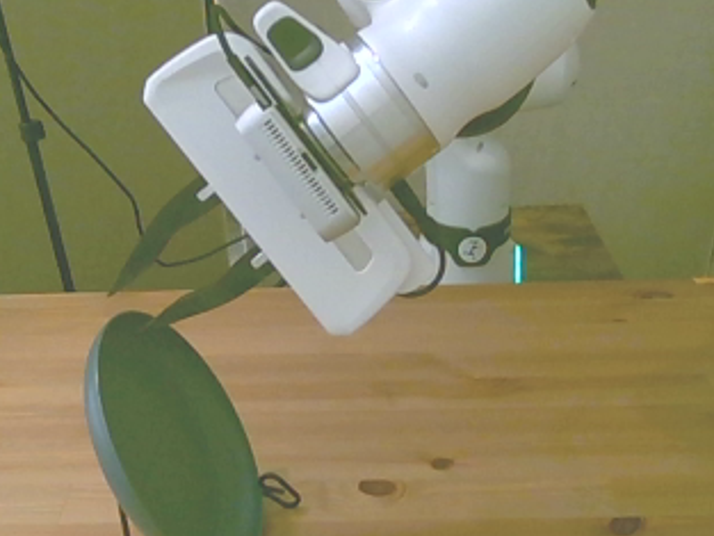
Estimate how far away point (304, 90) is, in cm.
51.3
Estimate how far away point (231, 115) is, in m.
0.54
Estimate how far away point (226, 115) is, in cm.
53.7
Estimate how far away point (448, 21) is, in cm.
49.4
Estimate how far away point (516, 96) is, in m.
0.63
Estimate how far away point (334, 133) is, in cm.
51.1
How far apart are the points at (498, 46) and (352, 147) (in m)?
0.10
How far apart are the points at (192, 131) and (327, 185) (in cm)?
8.8
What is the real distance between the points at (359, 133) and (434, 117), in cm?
4.5
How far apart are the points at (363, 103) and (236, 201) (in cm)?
10.1
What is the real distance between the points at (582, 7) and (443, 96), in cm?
9.2
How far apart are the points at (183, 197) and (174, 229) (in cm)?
2.1
